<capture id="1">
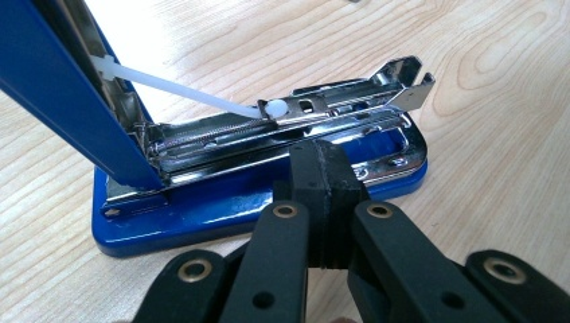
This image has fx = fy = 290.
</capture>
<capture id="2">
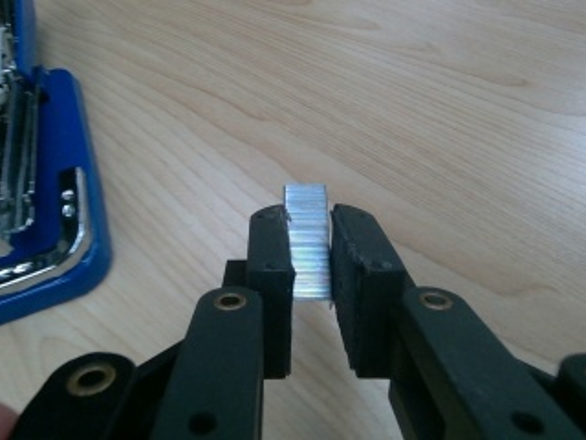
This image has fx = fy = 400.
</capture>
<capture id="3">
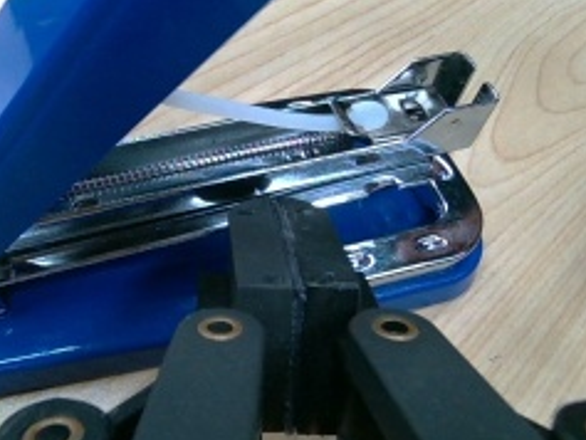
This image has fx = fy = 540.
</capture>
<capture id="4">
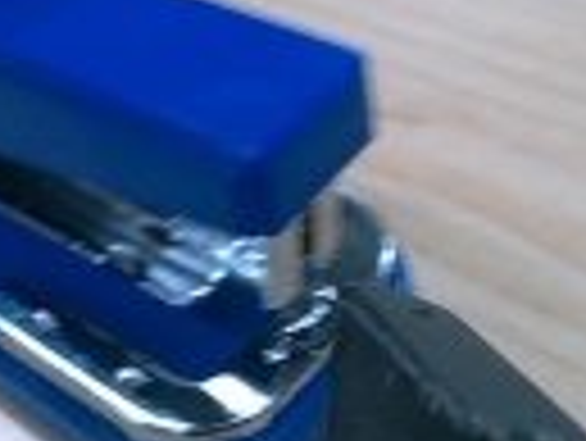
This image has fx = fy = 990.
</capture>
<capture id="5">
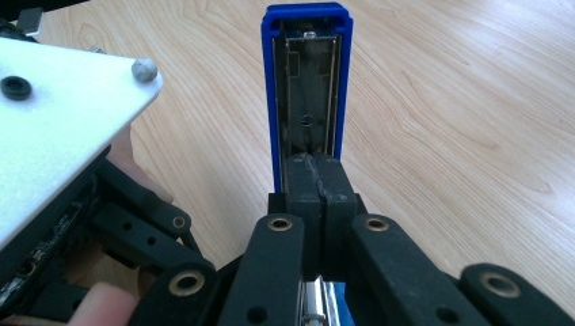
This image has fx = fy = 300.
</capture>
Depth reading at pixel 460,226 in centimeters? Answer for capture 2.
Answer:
Approx. 15.5 cm
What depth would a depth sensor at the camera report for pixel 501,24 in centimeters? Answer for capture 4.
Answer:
Approx. 21.9 cm
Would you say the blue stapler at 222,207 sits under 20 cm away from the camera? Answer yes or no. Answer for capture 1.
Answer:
Yes
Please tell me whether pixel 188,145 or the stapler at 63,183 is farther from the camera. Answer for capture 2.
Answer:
Pixel 188,145
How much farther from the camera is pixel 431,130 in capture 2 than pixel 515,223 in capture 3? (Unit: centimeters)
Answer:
3.3 cm
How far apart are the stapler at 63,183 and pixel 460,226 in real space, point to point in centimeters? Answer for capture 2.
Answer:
Approx. 15.8 cm
